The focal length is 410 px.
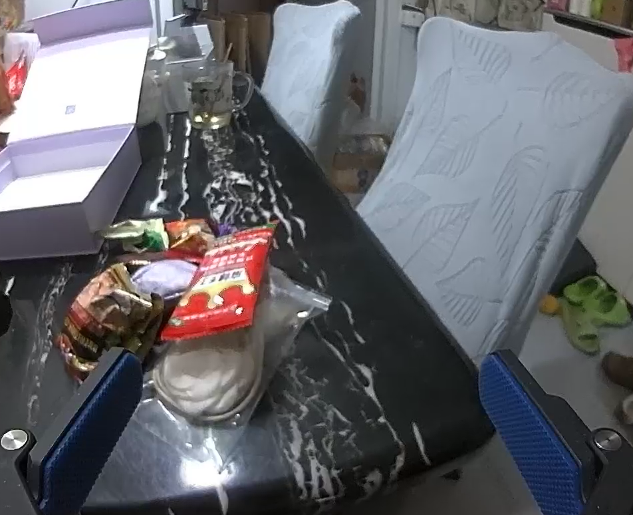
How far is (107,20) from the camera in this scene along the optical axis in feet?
1.750

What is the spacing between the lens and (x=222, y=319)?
22.9 centimetres

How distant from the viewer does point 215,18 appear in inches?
51.31

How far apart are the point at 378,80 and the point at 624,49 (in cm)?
134.5

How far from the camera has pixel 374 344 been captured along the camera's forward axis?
28.5 centimetres

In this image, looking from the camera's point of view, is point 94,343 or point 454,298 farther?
point 454,298

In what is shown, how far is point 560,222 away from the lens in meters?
0.440

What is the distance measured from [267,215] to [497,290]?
12.43 inches

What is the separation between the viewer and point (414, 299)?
32.3cm

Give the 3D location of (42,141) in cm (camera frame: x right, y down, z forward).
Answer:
(-39.6, -16.1, 47.8)

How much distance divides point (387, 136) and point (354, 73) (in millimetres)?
577

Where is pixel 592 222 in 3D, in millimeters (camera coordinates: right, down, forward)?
(1101, -120, 1362)

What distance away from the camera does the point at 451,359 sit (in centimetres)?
27.2

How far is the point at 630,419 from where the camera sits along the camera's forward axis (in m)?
0.885

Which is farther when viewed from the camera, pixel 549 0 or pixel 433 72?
pixel 549 0

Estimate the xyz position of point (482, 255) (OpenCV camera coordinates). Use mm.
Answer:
(227, 0, 531)

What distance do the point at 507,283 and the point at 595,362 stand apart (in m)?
0.991

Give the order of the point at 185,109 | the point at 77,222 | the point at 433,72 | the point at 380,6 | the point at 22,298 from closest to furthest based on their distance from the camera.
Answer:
the point at 22,298, the point at 77,222, the point at 433,72, the point at 185,109, the point at 380,6

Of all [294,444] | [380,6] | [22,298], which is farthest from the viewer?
[380,6]

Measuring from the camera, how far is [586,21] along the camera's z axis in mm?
1129

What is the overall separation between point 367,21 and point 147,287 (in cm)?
234.6
